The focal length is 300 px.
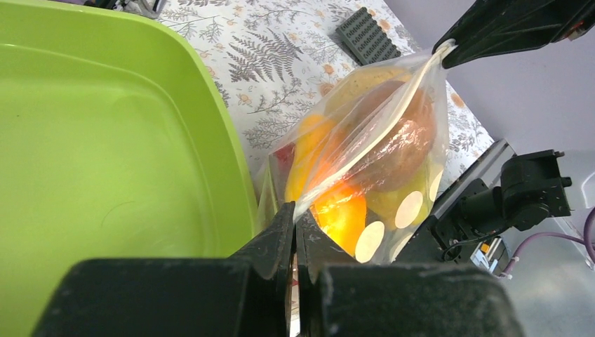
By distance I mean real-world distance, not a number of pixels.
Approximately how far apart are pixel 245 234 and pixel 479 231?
1.276 feet

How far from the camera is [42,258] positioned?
0.235 m

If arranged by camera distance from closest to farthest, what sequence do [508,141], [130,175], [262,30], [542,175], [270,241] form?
1. [270,241]
2. [130,175]
3. [542,175]
4. [262,30]
5. [508,141]

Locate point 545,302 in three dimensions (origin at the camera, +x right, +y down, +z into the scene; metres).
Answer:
(0.414, 0.220, 0.501)

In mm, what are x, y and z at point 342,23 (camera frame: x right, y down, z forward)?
(86, -296, 601)

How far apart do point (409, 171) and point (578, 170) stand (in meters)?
0.304

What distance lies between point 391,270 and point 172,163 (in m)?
0.317

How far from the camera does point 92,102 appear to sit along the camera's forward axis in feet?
1.000

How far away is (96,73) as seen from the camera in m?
0.308

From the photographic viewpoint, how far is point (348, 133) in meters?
0.179

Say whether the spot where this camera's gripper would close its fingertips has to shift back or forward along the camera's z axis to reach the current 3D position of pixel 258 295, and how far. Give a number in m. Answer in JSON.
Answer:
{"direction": "back", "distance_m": 0.105}

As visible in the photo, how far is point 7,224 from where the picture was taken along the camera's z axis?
0.770ft

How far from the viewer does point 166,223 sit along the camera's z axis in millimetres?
287

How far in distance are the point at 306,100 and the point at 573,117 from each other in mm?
563

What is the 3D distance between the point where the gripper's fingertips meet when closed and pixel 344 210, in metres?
0.041

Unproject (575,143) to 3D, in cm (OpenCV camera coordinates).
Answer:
(57.1, -5.8, 61.7)

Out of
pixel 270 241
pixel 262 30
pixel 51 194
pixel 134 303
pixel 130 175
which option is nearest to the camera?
pixel 134 303

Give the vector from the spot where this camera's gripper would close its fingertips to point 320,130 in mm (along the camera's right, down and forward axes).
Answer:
(16, -44, 41)

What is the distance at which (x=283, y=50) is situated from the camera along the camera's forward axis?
48.1 centimetres

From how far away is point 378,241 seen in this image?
0.662 feet

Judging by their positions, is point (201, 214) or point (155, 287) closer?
point (155, 287)

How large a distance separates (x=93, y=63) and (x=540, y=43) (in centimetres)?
40.1

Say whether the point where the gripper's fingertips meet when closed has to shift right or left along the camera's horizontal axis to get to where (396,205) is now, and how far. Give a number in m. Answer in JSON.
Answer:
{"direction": "right", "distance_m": 0.070}

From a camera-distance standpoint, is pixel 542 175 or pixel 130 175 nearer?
pixel 130 175

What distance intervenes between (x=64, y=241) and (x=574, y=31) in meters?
0.427

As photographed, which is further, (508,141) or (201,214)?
(508,141)

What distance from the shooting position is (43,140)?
0.270 metres
